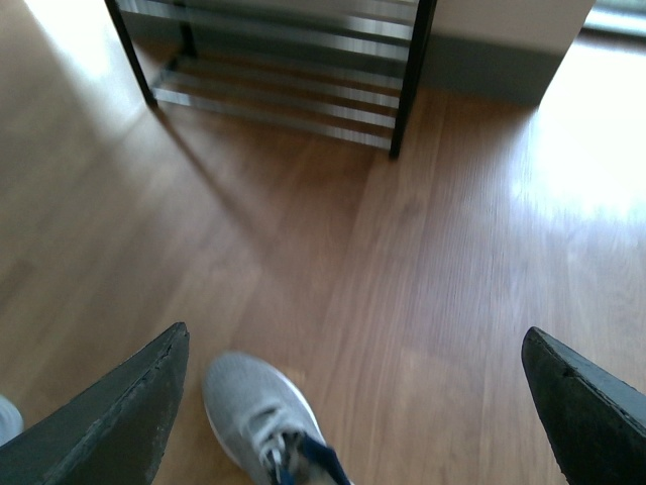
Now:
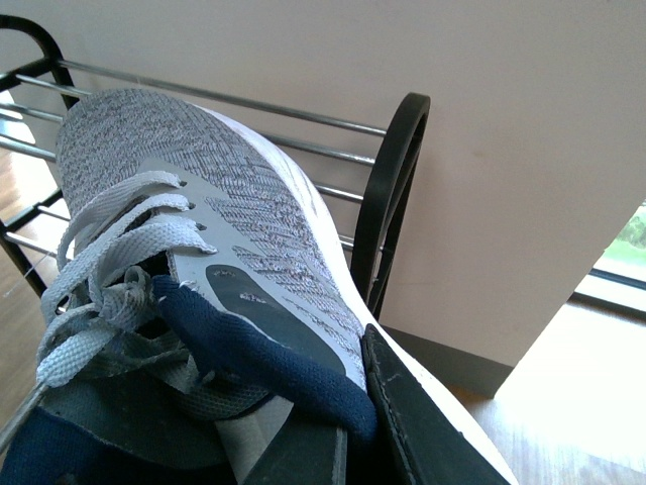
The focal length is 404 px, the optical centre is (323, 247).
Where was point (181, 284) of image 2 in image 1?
moved
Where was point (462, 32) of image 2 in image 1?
out of view
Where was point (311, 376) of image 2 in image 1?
on the gripper
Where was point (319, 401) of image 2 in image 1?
on the gripper
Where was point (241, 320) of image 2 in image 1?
on the gripper
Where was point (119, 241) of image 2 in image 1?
moved
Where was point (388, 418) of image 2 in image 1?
on the gripper
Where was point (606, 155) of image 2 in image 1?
out of view
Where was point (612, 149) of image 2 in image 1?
out of view
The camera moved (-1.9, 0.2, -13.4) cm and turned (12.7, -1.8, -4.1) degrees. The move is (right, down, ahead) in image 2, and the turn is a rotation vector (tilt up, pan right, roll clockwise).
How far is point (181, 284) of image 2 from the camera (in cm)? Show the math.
Match in image 1: it moved, so can't triangulate
Estimated depth: about 8.1 cm
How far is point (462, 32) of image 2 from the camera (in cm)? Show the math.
Match in image 1: out of view, so can't triangulate
Estimated depth: about 34.0 cm
